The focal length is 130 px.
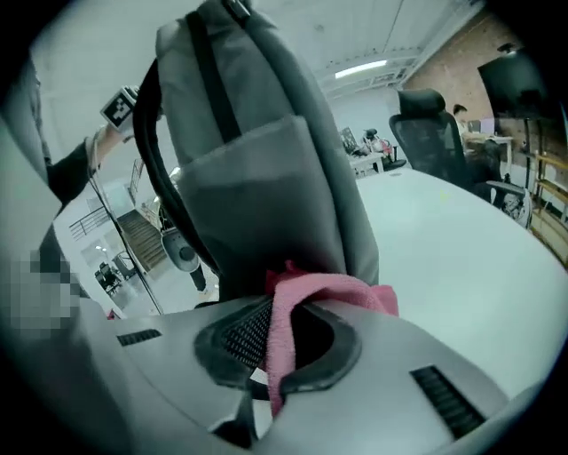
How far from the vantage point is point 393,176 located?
46.7 centimetres

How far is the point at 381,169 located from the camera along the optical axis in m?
1.360

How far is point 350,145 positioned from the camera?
143.2 cm

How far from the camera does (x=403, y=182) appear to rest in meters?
0.381

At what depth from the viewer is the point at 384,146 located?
1.829 metres

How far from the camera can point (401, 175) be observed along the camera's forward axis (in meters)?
0.438

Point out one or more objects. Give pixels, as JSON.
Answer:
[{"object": "table", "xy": [461, 259]}, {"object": "backpack", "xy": [258, 150]}, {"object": "cloth", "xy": [328, 289]}]
